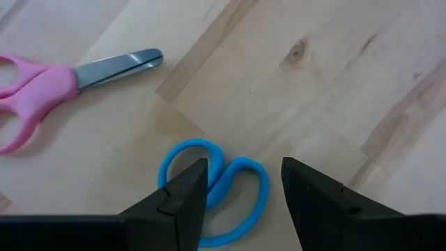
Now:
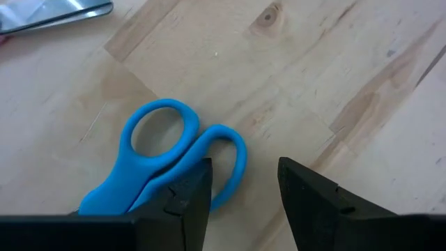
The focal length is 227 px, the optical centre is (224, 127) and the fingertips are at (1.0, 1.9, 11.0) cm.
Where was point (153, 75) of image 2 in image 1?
[198, 113]
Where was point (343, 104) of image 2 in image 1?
[373, 126]
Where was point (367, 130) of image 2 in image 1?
[399, 149]
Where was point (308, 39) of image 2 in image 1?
[335, 69]
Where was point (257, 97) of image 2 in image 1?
[290, 128]
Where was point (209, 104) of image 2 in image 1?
[245, 139]
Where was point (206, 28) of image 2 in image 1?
[241, 68]
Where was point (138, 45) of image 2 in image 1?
[184, 88]
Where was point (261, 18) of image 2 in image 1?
[290, 55]
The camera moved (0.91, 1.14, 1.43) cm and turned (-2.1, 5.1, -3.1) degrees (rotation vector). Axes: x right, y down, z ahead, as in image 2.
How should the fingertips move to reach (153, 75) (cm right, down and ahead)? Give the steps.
Match in image 1: (198, 113)
Lens distortion: small
Without the rotation = (198, 113) rotated by (2.1, -5.1, 3.1) degrees = (178, 102)
Disparity in y = 102 - 75 = 27 px
Pixels from centre = 102 - 127 = -25 px
Depth = (focal length × move down - pixels from centre × move ahead) / disparity = (227 × 1.14 - (-25) × 1.43) / 27 = (258.78 - (-35.75)) / 27 = 294.53 / 27 = 10.9 cm
Right of the camera = (x - centre x) × depth / focal length = (153 - 224) × 10.9 / 227 = -3.4 cm
Down from the camera = (y - centre y) × depth / focal length = (75 - 127) × 10.9 / 227 = -2.5 cm
From the fingertips = (right, down, depth) - fingertips = (-3.4, -2.5, 10.9) - (1.0, 1.9, 11.0) = (-4.4, -4.4, -0.1) cm
Would closing now pinch that exact spot? no
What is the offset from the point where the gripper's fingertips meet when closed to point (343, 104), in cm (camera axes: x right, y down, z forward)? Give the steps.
Match in image 1: (373, 126)
Lens distortion: small
Without the rotation = (373, 126) rotated by (2.1, -5.1, 3.1) degrees = (346, 125)
Disparity in y = 125 - 104 = 21 px
Pixels from centre = 125 - 127 = -2 px
Depth = (focal length × move down - pixels from centre × move ahead) / disparity = (227 × 1.14 - (-2) × 1.43) / 21 = (258.78 - (-2.86)) / 21 = 261.64 / 21 = 12.5 cm
Right of the camera = (x - centre x) × depth / focal length = (343 - 224) × 12.5 / 227 = 6.6 cm
Down from the camera = (y - centre y) × depth / focal length = (104 - 127) × 12.5 / 227 = -1.3 cm
From the fingertips = (right, down, depth) - fingertips = (6.6, -1.3, 12.5) - (1.0, 1.9, 11.0) = (5.6, -3.2, 1.5) cm
Would closing now pinch that exact spot? no
